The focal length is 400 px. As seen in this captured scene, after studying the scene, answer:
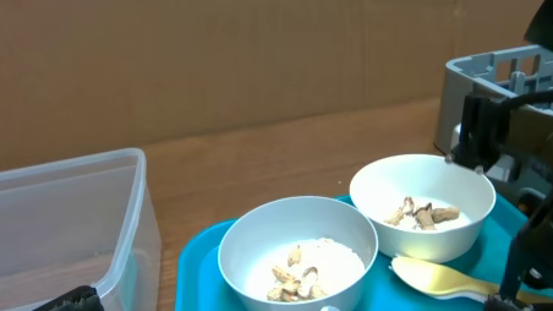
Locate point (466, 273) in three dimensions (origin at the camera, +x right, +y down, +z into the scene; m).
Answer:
(0.152, 0.094, 0.306)

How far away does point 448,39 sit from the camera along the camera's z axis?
598 millimetres

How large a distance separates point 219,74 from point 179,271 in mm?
329

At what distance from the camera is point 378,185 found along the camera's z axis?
0.38 m

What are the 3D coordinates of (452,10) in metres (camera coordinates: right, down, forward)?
(0.259, -0.213, 0.578)

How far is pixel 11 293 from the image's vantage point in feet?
1.20

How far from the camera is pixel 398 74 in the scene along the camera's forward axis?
614mm

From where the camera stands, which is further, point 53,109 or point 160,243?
point 53,109

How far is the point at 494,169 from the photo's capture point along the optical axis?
216 mm

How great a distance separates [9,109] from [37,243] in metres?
0.30

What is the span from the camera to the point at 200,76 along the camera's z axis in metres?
0.59

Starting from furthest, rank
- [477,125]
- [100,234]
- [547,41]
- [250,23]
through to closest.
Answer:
1. [250,23]
2. [100,234]
3. [477,125]
4. [547,41]

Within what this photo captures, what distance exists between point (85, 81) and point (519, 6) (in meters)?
0.65

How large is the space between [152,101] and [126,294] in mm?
403

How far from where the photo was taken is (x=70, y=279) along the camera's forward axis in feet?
1.22

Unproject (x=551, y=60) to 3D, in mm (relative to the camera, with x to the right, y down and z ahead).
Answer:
(340, -117, 477)

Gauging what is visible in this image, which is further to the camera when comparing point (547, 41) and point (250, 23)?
point (250, 23)

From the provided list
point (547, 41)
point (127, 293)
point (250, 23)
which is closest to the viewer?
point (547, 41)

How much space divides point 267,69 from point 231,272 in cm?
36.1

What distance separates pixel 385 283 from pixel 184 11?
432mm

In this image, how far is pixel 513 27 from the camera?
59.8 cm

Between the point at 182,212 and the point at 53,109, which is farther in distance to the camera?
the point at 53,109

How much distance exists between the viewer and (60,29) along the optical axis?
54.1 cm
